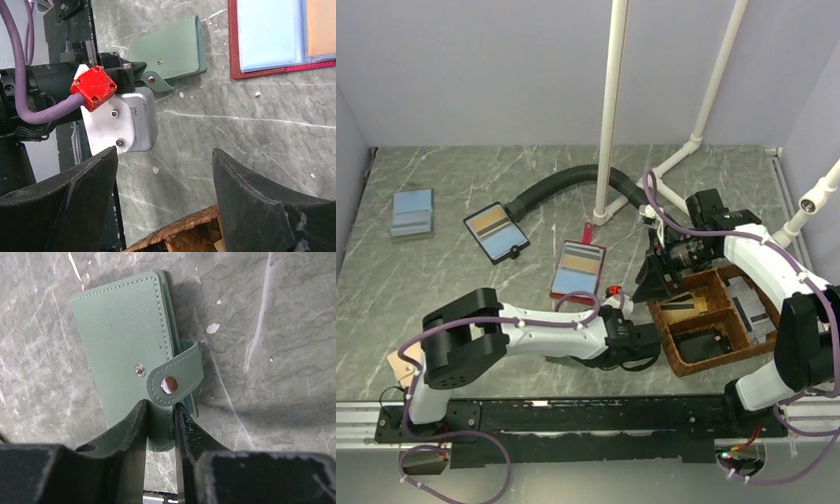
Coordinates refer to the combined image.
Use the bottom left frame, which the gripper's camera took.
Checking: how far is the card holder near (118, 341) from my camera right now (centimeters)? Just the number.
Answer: 14.8
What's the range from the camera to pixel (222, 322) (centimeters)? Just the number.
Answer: 13.1
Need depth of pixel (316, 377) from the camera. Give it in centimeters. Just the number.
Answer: 12.0
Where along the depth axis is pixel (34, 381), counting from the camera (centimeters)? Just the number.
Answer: 23.7
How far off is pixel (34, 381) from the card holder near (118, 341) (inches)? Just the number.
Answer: 5.6
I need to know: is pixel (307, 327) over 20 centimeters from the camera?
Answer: No
